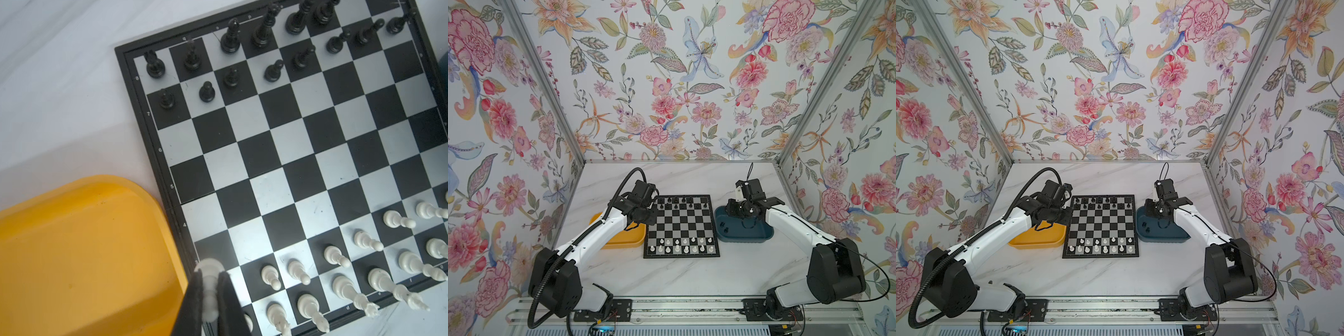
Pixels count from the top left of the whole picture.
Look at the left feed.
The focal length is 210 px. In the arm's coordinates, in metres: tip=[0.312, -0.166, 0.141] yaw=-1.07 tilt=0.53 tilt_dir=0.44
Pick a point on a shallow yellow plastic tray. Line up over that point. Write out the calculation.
Shallow yellow plastic tray: at (41, 259)
Spot straight below the gripper: (203, 227)
Gap right in the picture ≈ -0.165 m
Gap up in the picture ≈ -0.032 m
Picture right, in the arm's axes = (cos(yaw), sin(yaw)) = (cos(-1.07), sin(-1.07)) = (0.480, -0.877)
Picture up, in the arm's axes = (-sin(yaw), cos(yaw)) = (0.877, 0.480)
Move = gap right · picture right + gap up · picture up = -0.165 · (0.480, -0.877) + (-0.032) · (0.877, 0.480) = (-0.107, 0.129) m
Target = tip + move = (0.312, -0.166) + (-0.107, 0.129) = (0.205, -0.037) m
Distance to move = √((-0.107)² + 0.129²) = 0.168 m
Lined up to begin with (within 0.02 m)? 0.168 ≥ 0.02, so no
